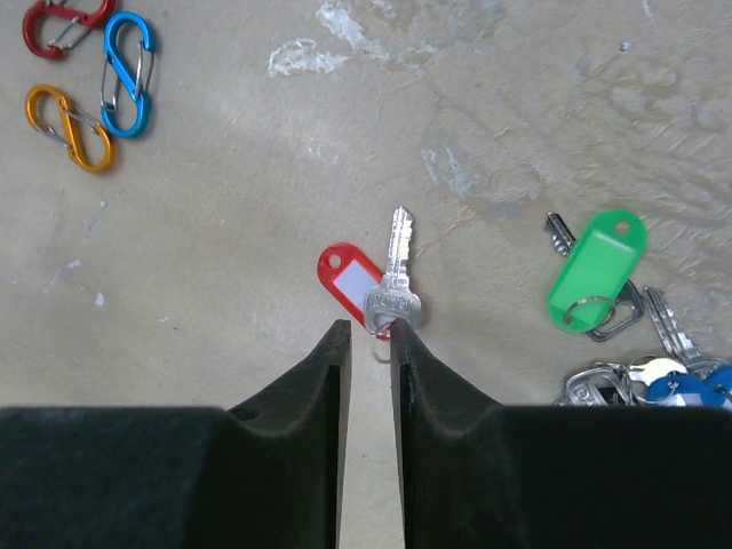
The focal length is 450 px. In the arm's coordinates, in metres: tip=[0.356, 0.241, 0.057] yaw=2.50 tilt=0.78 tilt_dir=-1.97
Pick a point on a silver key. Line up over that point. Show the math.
Silver key: pixel (390, 302)
Where the gripper would land: (390, 308)
Gap right in the image ≈ 0.000 m
Gap up in the image ≈ 0.001 m
Image right, in the arm's axes = (cos(yaw), sin(yaw)) = (cos(2.50), sin(2.50)) = (-0.801, 0.598)
Image up, in the arm's axes = (-sin(yaw), cos(yaw)) = (-0.598, -0.801)
Move = gap right × image right + gap up × image up = 0.000 × (-0.801, 0.598) + 0.001 × (-0.598, -0.801) = (-0.001, -0.001) m
Goal = tip + move = (0.356, 0.241) + (-0.001, -0.001) = (0.355, 0.240) m
Length of the move = √((-0.001)² + (-0.001)²) = 0.001 m
Lined up before the move (within 0.02 m)? 0.001 < 0.02, so yes
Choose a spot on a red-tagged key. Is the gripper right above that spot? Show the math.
Red-tagged key: pixel (347, 273)
Where the gripper would land: (390, 308)
Gap right in the image ≈ -0.020 m
Gap up in the image ≈ 0.013 m
Image right, in the arm's axes = (cos(yaw), sin(yaw)) = (cos(2.50), sin(2.50)) = (-0.801, 0.598)
Image up, in the arm's axes = (-sin(yaw), cos(yaw)) = (-0.598, -0.801)
Move = gap right × image right + gap up × image up = -0.020 × (-0.801, 0.598) + 0.013 × (-0.598, -0.801) = (0.008, -0.022) m
Goal = tip + move = (0.356, 0.241) + (0.008, -0.022) = (0.364, 0.219) m
Length of the move = √(0.008² + (-0.022)²) = 0.023 m
Lined up (within 0.02 m)? 0.023 ≥ 0.02, so no
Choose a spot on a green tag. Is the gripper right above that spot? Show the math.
Green tag: pixel (609, 251)
Where the gripper would land: (390, 308)
Gap right in the image ≈ 0.081 m
Gap up in the image ≈ 0.023 m
Image right, in the arm's axes = (cos(yaw), sin(yaw)) = (cos(2.50), sin(2.50)) = (-0.801, 0.598)
Image up, in the arm's axes = (-sin(yaw), cos(yaw)) = (-0.598, -0.801)
Move = gap right × image right + gap up × image up = 0.081 × (-0.801, 0.598) + 0.023 × (-0.598, -0.801) = (-0.079, 0.030) m
Goal = tip + move = (0.356, 0.241) + (-0.079, 0.030) = (0.277, 0.271) m
Length of the move = √((-0.079)² + 0.030²) = 0.085 m
Lined up (within 0.02 m)? 0.085 ≥ 0.02, so no
